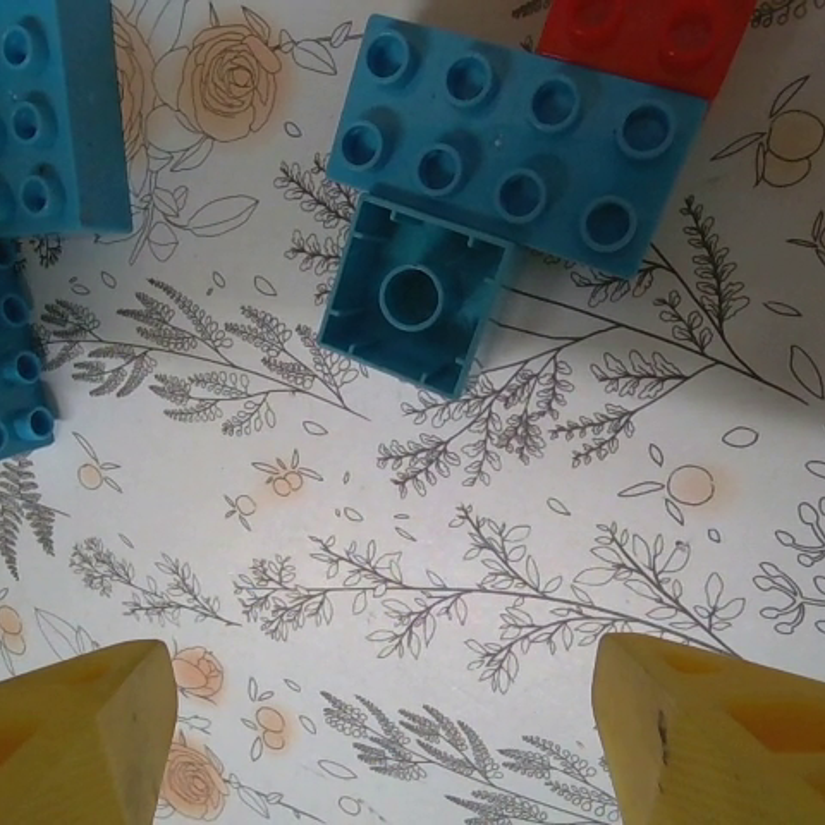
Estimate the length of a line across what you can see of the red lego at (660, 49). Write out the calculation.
Actual size ≈ 3.2 cm
Endpoints: (538, 49), (736, 49)
Apparent size = 736 - 538 = 198 px
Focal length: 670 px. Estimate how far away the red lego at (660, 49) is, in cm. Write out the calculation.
Depth = focal length × actual size / apparent size = 670 × 3.2 / 198 = 10.8 cm
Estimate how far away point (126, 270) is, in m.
0.178
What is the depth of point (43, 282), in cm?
18.9
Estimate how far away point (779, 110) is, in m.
0.123
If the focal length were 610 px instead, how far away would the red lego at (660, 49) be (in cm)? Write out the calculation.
Depth = focal length × actual size / apparent size = 610 × 3.2 / 198 = 9.9 cm
